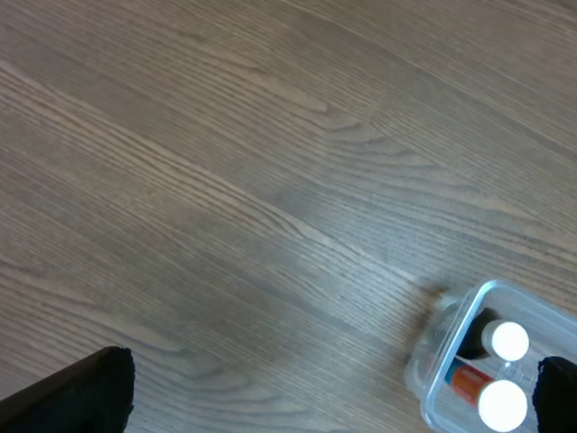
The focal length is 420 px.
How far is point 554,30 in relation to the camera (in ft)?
1.528

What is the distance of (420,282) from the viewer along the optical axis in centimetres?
42.4

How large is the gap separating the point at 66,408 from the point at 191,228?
35.6 centimetres

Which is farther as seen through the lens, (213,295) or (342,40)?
(342,40)

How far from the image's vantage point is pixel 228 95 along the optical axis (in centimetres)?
44.7

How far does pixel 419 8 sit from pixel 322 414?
447 mm

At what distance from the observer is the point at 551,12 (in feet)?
1.537

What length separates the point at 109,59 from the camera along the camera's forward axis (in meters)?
0.450

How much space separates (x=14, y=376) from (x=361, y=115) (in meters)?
0.416

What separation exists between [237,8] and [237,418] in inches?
16.44

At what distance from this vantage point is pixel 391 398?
0.408m

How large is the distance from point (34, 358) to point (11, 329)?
0.034 m

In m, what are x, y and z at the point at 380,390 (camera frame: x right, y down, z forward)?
(0.091, 0.173, 0.409)

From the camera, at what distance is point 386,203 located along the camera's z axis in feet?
1.425

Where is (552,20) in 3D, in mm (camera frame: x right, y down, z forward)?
(312, -232, 467)

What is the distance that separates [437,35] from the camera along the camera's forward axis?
46.2 centimetres

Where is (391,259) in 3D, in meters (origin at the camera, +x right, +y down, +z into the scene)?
(0.107, 0.044, 0.426)

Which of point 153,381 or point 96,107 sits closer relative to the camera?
point 153,381

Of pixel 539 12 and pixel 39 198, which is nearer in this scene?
pixel 39 198

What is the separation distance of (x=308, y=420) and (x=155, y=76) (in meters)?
0.377

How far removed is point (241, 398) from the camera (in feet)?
1.333
